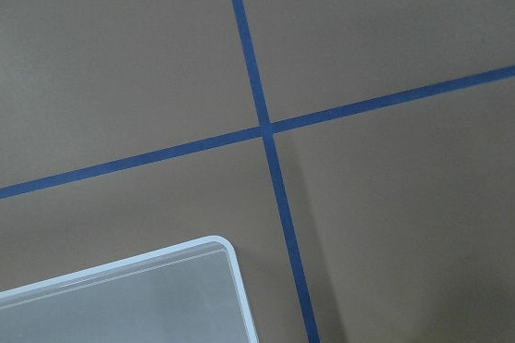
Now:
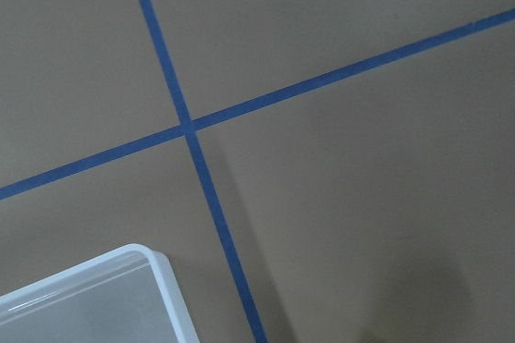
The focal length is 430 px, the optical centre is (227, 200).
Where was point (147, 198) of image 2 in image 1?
[221, 191]
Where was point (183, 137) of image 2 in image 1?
[261, 138]
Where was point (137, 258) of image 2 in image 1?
[209, 245]
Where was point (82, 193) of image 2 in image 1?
[163, 180]
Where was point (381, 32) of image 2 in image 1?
[466, 55]
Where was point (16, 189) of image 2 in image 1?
[105, 170]
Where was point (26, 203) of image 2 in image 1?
[112, 183]
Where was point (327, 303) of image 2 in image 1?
[380, 310]
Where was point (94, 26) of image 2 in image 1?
[190, 26]
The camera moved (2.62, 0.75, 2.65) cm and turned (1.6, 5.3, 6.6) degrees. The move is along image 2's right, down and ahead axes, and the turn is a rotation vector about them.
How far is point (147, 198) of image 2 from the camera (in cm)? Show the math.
In image 1: (221, 191)
Lens distortion: small
Without the rotation = (221, 191) rotated by (-1.6, -5.3, -6.6) degrees = (181, 206)
Disparity in x = 181 - 147 = 34 px
Pixels from centre = 181 - 227 = -46 px
Depth = (focal length × move right - pixels from centre × move ahead) / disparity = (430 × 2.62 - (-46) × 2.65) / 34 = (1126.6 - (-121.9)) / 34 = 1248.5 / 34 = 36.7 cm
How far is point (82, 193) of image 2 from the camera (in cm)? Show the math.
In image 1: (163, 180)
Lens distortion: small
Without the rotation = (163, 180) rotated by (-1.6, -5.3, -6.6) degrees = (121, 202)
Disparity in x = 121 - 82 = 39 px
Pixels from centre = 121 - 227 = -106 px
Depth = (focal length × move right - pixels from centre × move ahead) / disparity = (430 × 2.62 - (-106) × 2.65) / 39 = (1126.6 - (-280.9)) / 39 = 1407.5 / 39 = 36.1 cm
